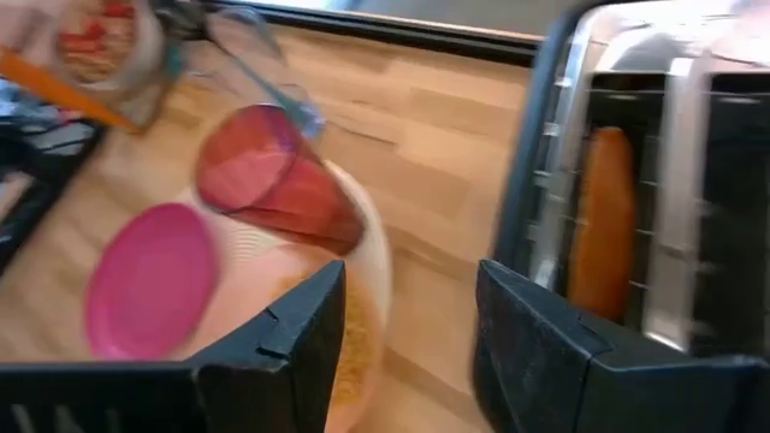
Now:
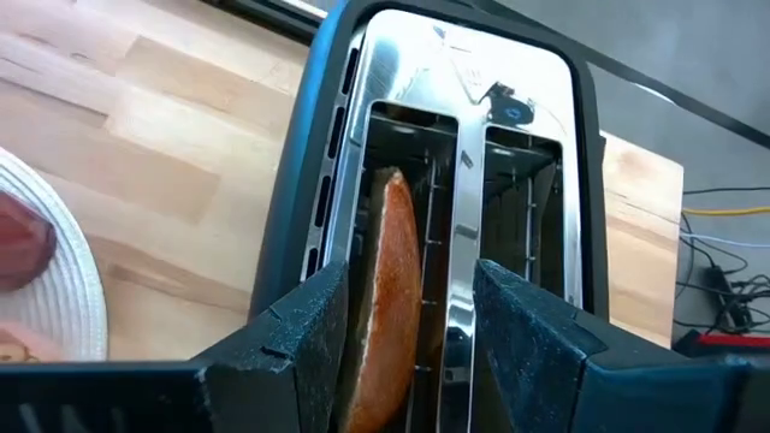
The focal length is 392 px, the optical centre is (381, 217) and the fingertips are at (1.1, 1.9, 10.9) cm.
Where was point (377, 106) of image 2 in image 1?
[595, 81]
